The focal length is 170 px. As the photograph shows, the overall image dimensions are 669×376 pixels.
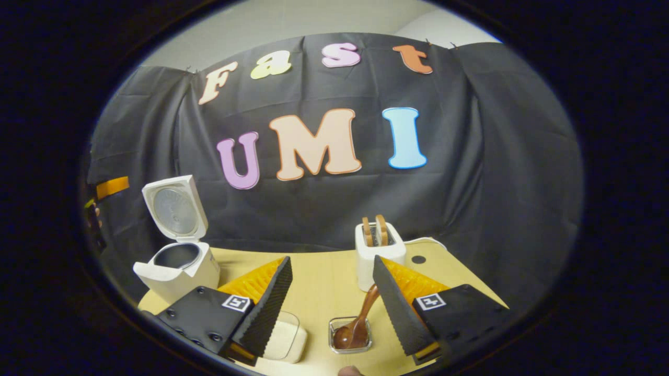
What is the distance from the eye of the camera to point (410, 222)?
69.3 centimetres

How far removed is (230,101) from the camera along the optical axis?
636mm

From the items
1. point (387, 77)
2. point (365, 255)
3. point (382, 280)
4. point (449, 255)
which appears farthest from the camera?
point (387, 77)

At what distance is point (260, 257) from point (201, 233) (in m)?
0.29

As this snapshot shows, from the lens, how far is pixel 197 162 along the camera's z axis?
0.67m

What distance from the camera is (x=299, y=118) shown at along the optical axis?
666 mm

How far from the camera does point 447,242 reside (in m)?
0.67

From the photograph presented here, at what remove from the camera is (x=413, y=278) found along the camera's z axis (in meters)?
0.10

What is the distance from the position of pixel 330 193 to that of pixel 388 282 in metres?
0.64

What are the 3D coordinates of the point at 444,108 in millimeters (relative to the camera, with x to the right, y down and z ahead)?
(556, -476, 607)

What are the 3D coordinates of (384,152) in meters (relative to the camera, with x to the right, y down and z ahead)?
(0.216, -0.191, 0.678)

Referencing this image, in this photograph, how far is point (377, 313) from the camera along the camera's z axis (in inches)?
12.22

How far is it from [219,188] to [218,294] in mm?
861

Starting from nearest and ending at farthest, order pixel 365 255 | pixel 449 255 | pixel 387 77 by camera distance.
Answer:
pixel 365 255
pixel 449 255
pixel 387 77

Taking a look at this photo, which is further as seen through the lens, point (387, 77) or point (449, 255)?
point (387, 77)

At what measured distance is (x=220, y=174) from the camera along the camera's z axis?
723 millimetres

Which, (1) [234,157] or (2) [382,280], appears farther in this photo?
(1) [234,157]

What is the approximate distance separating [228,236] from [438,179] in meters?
1.13

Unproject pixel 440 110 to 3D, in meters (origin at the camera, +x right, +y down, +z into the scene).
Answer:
(0.528, -0.461, 0.614)

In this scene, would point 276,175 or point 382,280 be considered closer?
point 382,280

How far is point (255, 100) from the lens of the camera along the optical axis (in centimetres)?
64.2

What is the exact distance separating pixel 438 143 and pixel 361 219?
0.54 m

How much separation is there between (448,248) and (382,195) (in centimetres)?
48.7
